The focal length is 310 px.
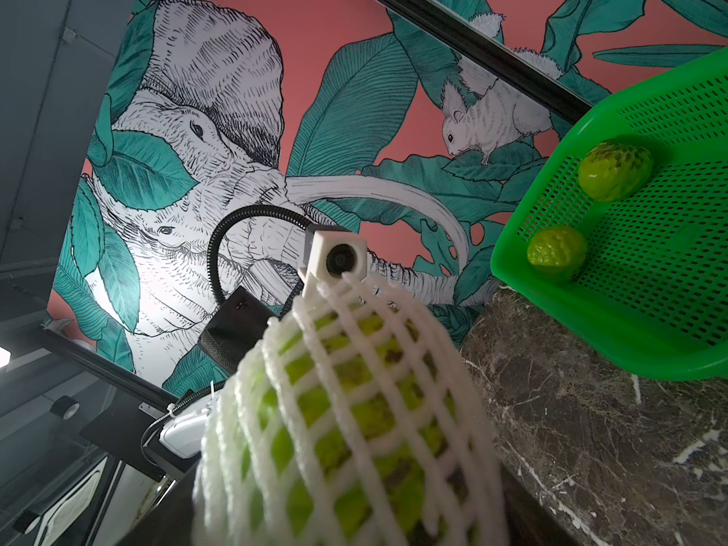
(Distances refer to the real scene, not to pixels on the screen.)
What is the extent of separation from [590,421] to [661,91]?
347 millimetres

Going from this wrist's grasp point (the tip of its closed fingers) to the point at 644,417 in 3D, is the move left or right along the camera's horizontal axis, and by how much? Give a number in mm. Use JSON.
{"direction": "right", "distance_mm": 270}

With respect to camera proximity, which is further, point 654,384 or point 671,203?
point 671,203

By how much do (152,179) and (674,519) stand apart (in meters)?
0.89

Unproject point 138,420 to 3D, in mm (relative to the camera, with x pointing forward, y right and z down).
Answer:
(763, -596, 362)

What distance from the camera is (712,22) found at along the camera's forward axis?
1.335 ft

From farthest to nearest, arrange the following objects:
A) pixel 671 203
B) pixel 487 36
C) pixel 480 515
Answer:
1. pixel 487 36
2. pixel 671 203
3. pixel 480 515

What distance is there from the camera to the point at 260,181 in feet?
2.18

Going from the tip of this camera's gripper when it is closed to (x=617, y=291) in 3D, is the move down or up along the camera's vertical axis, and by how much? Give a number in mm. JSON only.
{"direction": "up", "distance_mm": 32}

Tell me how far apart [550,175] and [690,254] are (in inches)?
8.18

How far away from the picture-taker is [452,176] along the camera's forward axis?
2.220 ft

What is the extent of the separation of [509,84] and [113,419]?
46.43 inches

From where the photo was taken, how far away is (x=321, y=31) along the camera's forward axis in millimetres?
621

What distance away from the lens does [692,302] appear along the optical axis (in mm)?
308

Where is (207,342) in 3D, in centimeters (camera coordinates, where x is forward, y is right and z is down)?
(24.5, -13.0, 5.4)

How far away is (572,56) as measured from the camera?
0.55 meters

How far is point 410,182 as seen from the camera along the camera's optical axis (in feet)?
2.22

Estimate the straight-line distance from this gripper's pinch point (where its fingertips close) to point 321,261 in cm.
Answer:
12.0

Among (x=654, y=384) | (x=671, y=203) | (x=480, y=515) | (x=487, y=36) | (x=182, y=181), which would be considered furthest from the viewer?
(x=182, y=181)

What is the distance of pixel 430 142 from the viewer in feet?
2.18

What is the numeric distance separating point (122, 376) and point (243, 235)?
0.46m

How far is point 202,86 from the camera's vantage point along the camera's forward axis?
0.62 meters

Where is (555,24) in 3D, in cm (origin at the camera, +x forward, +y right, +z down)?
(51.4, 30.3, -36.8)

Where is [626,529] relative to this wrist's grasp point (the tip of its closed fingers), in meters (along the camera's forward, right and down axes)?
(0.178, 0.231, 0.154)

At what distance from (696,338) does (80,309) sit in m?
1.08

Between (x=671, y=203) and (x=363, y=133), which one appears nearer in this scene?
(x=671, y=203)

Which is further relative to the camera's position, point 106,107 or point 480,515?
point 106,107
